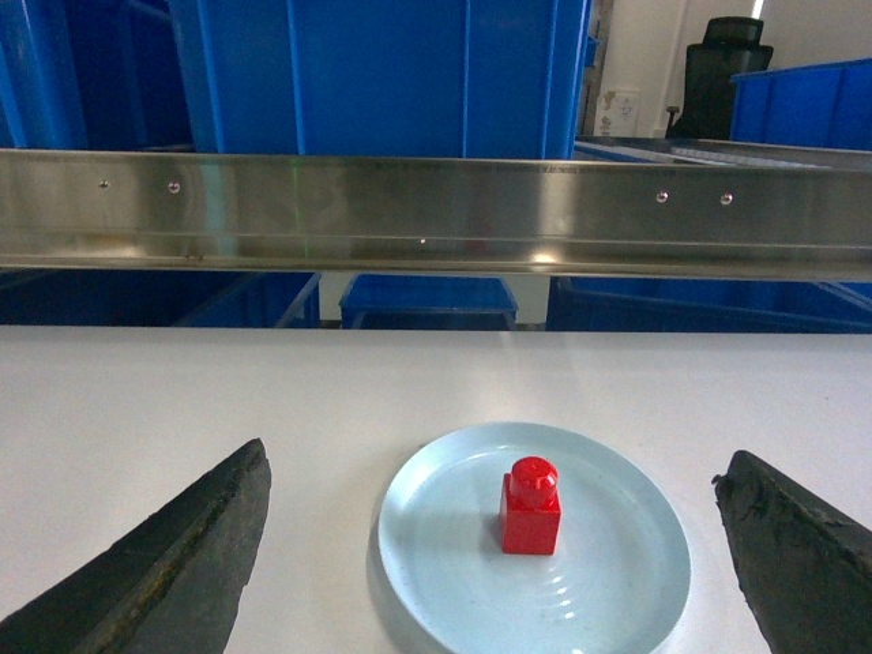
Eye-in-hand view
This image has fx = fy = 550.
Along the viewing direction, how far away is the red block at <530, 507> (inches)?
12.2 inches
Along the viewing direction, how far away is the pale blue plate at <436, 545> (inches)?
12.9 inches
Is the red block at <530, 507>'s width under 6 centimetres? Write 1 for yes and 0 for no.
1
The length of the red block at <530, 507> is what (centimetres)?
5.9 centimetres
